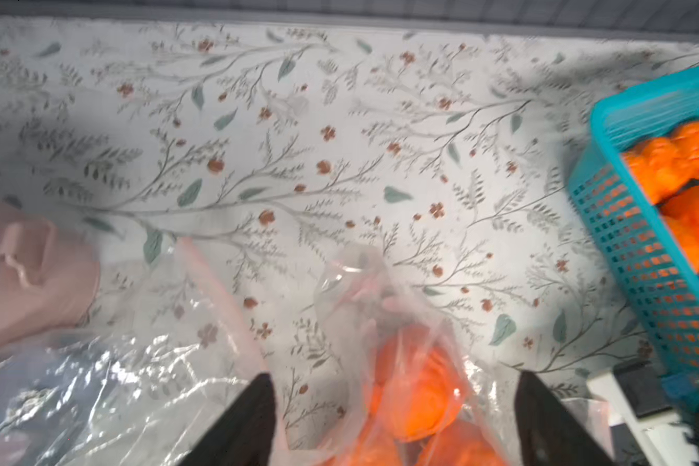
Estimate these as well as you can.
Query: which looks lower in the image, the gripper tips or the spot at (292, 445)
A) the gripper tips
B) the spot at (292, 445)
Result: B
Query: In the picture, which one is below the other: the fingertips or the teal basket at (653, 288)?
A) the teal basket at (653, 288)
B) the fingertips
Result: B
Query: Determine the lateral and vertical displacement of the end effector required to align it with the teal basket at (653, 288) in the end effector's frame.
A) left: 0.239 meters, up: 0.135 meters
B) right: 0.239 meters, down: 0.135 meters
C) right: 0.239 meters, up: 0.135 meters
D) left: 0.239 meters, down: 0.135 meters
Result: B
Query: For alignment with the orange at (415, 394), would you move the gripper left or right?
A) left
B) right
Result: B
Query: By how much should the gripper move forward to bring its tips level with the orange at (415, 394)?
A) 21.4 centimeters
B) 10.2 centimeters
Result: B
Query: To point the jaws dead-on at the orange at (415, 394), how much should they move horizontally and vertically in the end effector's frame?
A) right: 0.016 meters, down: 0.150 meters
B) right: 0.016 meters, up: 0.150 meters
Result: A
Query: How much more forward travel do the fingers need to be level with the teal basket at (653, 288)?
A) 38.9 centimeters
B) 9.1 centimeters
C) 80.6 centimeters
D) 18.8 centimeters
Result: D
